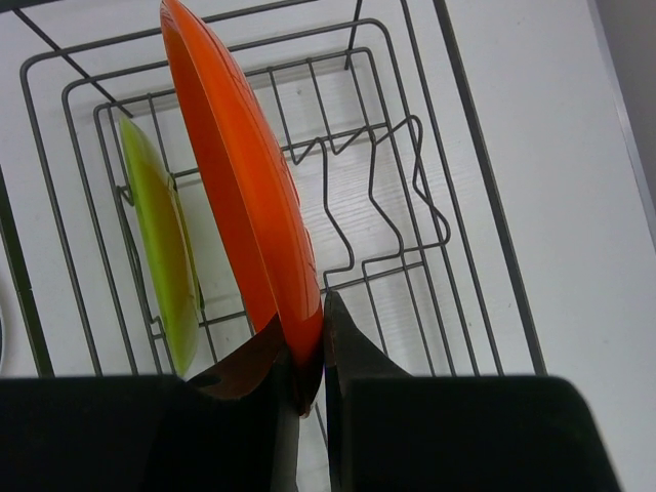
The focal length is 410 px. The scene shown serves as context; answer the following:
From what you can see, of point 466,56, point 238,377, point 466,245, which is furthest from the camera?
point 466,56

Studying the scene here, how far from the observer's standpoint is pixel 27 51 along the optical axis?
1.004 feet

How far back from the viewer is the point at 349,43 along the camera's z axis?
1.075ft

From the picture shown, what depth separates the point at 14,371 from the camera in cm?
29.9

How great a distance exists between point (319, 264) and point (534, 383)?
287mm

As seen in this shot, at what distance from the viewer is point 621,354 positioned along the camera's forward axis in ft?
1.114

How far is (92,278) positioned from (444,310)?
274 mm

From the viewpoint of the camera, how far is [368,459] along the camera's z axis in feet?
0.097

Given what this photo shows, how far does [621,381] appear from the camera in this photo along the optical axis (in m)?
0.339

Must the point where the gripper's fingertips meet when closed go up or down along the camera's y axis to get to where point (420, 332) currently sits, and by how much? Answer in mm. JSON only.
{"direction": "down", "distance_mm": 47}

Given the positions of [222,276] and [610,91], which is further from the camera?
[610,91]

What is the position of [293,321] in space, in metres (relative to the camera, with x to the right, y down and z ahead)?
(-0.009, 0.018, 0.101)

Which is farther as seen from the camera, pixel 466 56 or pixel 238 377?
pixel 466 56

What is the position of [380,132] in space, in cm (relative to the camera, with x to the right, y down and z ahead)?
(4.1, -9.4, 32.7)

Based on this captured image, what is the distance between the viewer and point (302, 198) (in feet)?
1.052

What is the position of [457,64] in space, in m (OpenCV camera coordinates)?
(0.071, -0.103, 0.225)

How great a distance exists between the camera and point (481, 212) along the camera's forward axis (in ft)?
1.092

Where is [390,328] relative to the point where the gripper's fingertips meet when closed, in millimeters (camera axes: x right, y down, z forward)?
(53, 44, 173)

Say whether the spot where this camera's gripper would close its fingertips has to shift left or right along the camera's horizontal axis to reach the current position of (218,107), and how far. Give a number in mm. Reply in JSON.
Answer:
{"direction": "left", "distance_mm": 21}

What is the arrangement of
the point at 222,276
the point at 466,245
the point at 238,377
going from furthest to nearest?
the point at 222,276 > the point at 466,245 > the point at 238,377

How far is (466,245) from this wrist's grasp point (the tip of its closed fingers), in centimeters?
17.8

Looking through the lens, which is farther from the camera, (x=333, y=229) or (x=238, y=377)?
(x=333, y=229)

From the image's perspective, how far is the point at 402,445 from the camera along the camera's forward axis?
1.18 inches

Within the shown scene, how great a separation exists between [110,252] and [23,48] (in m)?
0.169

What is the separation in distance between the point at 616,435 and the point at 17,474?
0.428 meters

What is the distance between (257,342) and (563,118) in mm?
354

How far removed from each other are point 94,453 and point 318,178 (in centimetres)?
30.1
